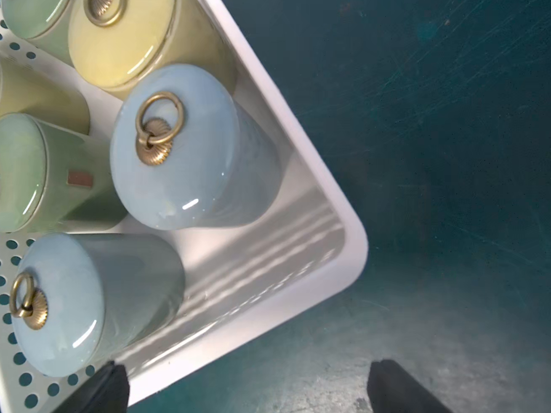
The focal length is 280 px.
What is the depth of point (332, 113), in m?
0.202
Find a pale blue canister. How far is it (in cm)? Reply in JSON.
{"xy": [187, 149], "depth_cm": 14.2}
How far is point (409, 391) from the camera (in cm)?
7.6
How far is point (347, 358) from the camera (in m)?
0.189
